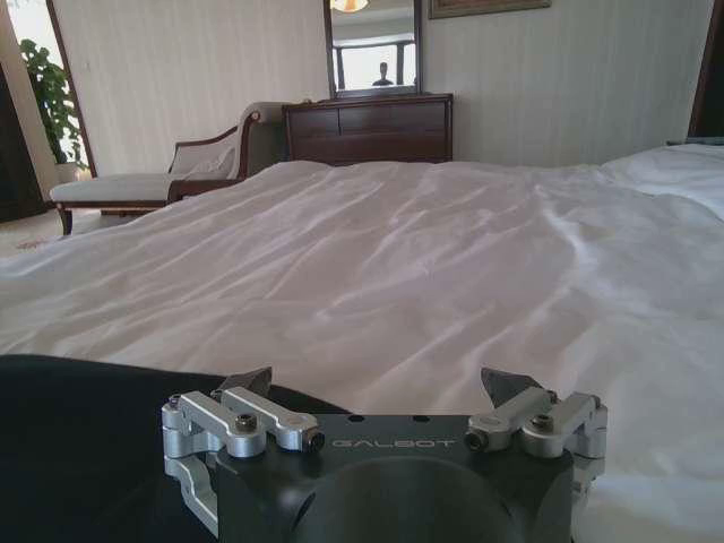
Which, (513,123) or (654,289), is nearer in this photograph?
(654,289)

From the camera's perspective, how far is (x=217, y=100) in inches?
141.77

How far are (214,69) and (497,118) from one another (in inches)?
88.02

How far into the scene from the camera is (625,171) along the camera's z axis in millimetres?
1182

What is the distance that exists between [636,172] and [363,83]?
2.583 metres

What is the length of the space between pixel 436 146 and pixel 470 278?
2560 mm

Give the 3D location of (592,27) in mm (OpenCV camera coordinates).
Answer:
(1545, -1627, 2884)

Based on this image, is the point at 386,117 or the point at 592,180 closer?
the point at 592,180

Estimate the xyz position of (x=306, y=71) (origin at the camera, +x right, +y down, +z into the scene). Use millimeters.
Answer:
(-388, -1555, 3375)

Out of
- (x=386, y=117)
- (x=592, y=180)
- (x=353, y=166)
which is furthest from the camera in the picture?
(x=386, y=117)

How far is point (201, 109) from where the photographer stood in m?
3.654

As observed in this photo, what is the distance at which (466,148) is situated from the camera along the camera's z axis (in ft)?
10.942

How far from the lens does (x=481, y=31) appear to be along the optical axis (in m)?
3.042

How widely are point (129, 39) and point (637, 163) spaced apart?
3.894m

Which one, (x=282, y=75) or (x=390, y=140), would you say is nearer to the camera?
(x=390, y=140)

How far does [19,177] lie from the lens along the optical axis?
4.062 meters

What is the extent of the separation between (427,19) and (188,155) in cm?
212.0

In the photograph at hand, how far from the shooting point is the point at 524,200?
3.119 ft

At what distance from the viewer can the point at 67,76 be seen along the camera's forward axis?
380.2 centimetres

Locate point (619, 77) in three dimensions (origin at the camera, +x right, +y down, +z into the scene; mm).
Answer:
(1756, -1325, 2940)

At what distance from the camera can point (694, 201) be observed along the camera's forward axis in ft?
2.458

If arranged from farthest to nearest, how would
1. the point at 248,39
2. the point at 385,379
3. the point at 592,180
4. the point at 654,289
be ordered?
the point at 248,39 → the point at 592,180 → the point at 654,289 → the point at 385,379

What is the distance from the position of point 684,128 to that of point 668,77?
35.6 centimetres
